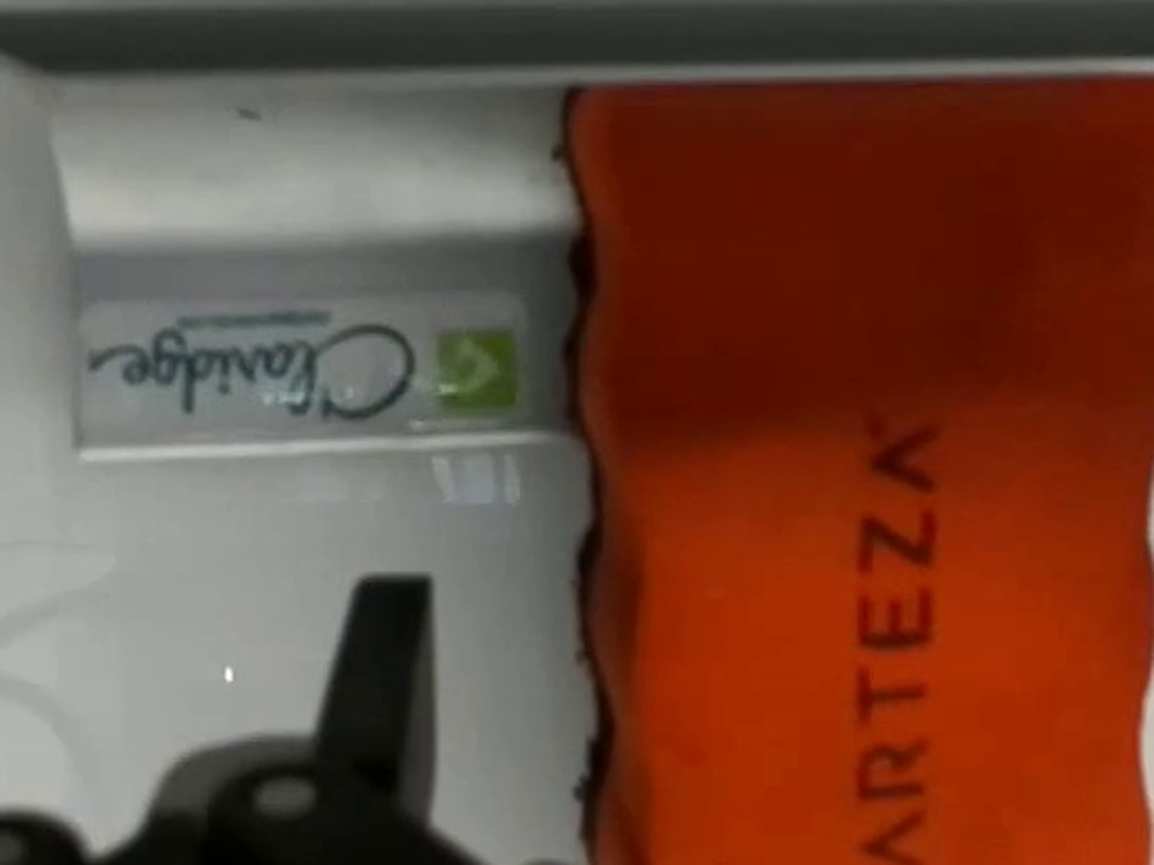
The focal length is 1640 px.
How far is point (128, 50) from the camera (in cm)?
13.5
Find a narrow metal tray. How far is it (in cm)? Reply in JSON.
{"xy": [301, 153], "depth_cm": 17.7}
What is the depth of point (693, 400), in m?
0.15
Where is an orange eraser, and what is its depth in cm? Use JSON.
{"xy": [883, 290], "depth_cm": 14.9}
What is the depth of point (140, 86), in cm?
13.2
